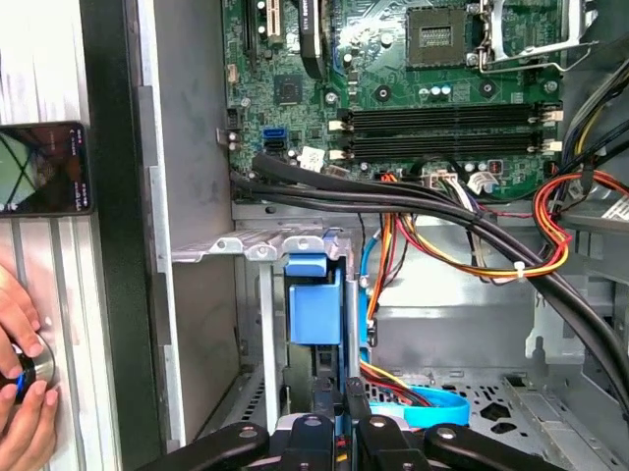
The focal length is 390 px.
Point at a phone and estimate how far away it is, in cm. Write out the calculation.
Position in the image: (44, 167)
Opposite edges: (44, 122), (46, 213)
Size in pixels = sqrt((46 - 44)**2 + (213 - 122)**2) = 91 px
True size ~ 7.7 cm
Depth = focal length * true size / size in pixels = 390 * 7.7 / 91 = 33.0 cm
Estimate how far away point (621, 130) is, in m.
0.258
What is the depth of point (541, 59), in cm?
26.5
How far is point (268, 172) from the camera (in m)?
0.243
